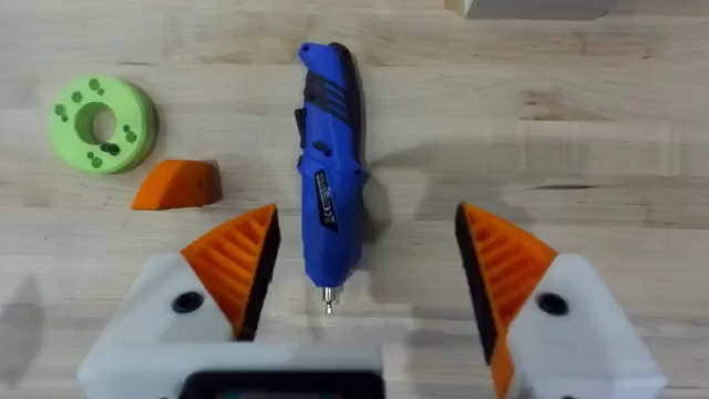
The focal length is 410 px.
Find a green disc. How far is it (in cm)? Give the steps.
Pixel: (96, 93)
Endpoints: (50, 124), (154, 124)
Apparent span = 154 - 50 = 104 px
Physical span: about 8.9 cm
Depth = focal length * physical span / apparent span = 410 * 8.9 / 104 = 35.1 cm
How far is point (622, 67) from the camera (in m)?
0.353
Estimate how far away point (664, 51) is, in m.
0.351
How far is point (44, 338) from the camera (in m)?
0.383
